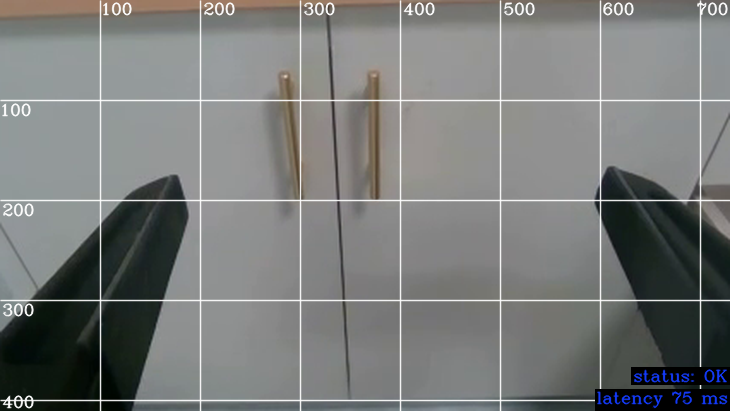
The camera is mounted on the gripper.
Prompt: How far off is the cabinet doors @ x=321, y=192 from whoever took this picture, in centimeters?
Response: 60 centimetres

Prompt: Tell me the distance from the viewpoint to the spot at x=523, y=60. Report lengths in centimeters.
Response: 51 centimetres

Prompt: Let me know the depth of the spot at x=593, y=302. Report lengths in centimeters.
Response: 74 centimetres

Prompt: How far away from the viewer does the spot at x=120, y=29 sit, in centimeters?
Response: 47 centimetres

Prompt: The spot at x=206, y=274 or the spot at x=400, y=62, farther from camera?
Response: The spot at x=206, y=274

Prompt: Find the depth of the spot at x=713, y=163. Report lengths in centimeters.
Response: 60 centimetres

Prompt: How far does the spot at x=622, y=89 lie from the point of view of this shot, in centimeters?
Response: 53 centimetres

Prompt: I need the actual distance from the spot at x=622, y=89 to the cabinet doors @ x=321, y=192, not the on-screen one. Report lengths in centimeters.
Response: 32 centimetres

